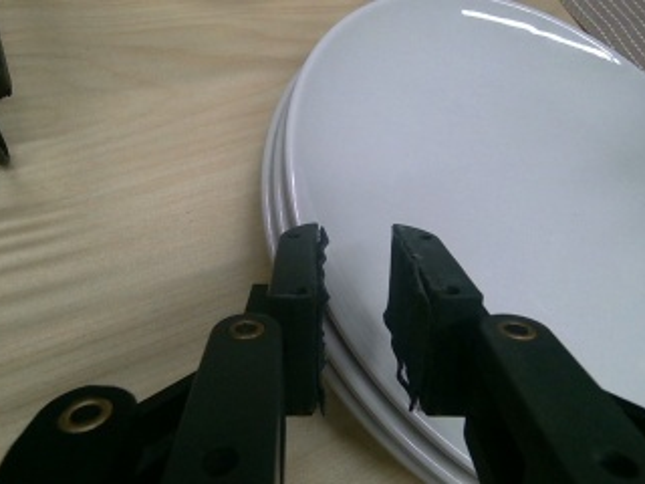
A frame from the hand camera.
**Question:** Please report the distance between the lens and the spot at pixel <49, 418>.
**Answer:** 2 inches

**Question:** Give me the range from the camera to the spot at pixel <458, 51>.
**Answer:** 7 inches

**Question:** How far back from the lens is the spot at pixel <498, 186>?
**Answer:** 7 inches

